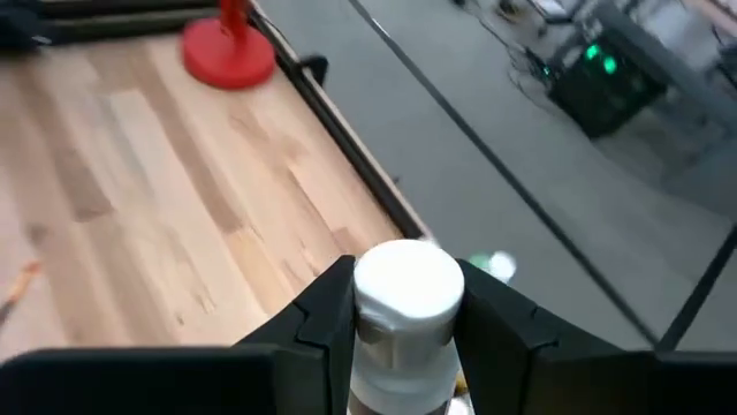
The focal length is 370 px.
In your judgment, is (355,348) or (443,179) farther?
(443,179)

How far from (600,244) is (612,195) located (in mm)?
463

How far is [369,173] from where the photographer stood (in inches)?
22.89

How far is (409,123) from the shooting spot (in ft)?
6.75

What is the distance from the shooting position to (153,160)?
0.49 metres

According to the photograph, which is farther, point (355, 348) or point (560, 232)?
point (560, 232)

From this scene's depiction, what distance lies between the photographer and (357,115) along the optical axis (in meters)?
1.96

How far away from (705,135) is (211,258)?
3918mm

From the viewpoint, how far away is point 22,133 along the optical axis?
45.3 centimetres

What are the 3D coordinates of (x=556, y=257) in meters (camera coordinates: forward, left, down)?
(1.870, -0.941, 0.240)

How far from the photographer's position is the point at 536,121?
2.47 meters

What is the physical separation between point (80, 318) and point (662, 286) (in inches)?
98.89

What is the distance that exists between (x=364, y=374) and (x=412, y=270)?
31 mm

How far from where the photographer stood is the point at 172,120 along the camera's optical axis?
1.746ft

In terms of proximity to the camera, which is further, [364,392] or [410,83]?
[410,83]

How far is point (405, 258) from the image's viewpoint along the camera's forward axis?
0.10 meters

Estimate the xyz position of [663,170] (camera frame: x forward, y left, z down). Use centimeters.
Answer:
(266.6, -211.8, -28.5)
